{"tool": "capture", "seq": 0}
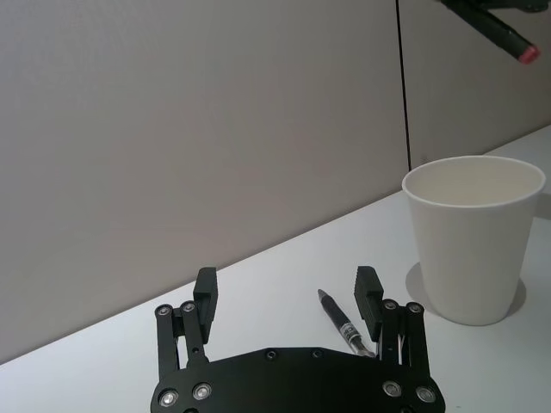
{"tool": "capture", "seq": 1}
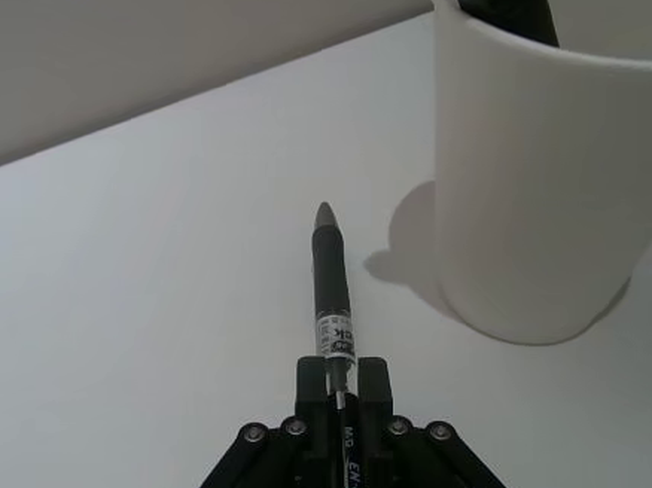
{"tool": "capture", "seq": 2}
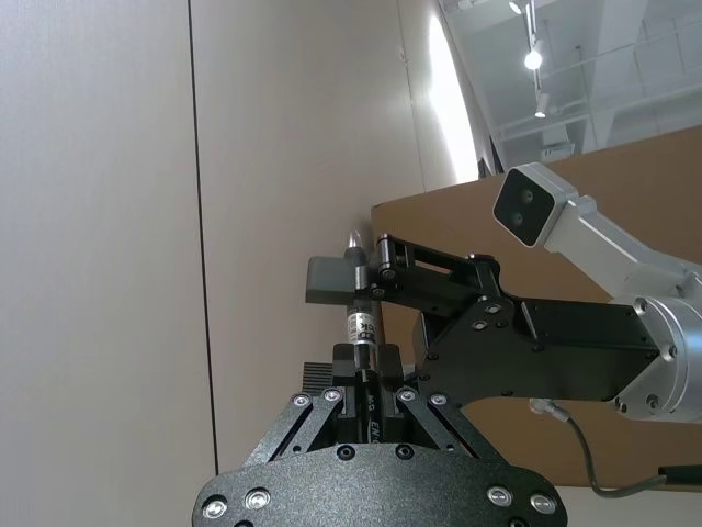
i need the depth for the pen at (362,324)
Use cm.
17

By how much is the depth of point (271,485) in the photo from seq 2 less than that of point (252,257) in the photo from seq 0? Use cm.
32

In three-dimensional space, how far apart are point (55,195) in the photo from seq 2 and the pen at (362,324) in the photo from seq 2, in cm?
29

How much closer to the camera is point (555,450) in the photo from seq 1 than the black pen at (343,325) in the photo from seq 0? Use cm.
10

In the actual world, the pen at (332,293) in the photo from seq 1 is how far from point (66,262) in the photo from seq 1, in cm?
12

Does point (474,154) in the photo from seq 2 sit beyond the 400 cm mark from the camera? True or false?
False.

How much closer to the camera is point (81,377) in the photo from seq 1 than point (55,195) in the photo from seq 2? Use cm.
13

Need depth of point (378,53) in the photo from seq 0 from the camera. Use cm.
41

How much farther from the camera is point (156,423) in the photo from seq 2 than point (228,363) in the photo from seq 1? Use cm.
18

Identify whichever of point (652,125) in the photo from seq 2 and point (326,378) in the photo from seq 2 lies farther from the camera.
point (652,125) in the photo from seq 2

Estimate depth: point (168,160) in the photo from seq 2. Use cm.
43

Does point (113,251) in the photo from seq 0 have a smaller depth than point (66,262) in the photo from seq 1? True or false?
False.

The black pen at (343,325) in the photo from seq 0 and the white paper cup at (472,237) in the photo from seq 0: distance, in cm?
12

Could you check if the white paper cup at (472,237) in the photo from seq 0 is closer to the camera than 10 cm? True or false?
False.

